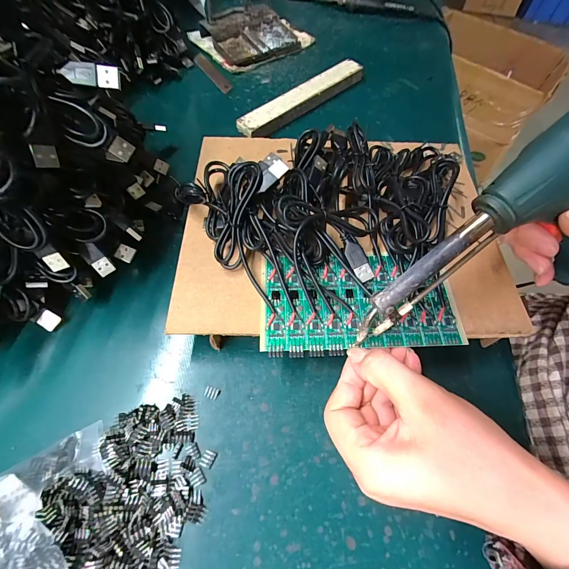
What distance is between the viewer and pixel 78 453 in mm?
203

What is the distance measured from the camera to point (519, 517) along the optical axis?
0.442 feet

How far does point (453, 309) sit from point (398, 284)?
66 millimetres

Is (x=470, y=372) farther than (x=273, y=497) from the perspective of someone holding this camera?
Yes

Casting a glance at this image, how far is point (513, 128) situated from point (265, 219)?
114.4 centimetres

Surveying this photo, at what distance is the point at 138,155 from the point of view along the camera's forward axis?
0.973 ft

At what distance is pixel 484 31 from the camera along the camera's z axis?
1.102 meters

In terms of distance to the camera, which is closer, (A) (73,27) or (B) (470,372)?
(B) (470,372)

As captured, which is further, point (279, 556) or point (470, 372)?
point (470, 372)

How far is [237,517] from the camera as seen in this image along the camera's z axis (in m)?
0.193

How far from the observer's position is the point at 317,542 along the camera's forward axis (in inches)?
7.33

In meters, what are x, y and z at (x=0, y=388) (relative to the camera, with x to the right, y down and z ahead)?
(-0.199, 0.074, 0.231)

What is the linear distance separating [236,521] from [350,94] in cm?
47.5

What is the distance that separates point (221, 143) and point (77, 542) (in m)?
0.315

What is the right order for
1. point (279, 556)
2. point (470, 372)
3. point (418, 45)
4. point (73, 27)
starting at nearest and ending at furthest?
point (279, 556), point (470, 372), point (73, 27), point (418, 45)

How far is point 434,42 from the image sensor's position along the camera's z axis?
49.0cm

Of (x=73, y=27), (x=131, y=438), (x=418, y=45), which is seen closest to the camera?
(x=131, y=438)

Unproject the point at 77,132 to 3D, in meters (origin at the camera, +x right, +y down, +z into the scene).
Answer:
(-0.129, -0.095, 0.205)

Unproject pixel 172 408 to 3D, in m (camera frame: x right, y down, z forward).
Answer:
(-0.076, 0.086, 0.220)

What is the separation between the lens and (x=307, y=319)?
21.9 centimetres

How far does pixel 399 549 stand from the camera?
0.183 m

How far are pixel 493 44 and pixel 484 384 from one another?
1412 millimetres

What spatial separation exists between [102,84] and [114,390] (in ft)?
0.667
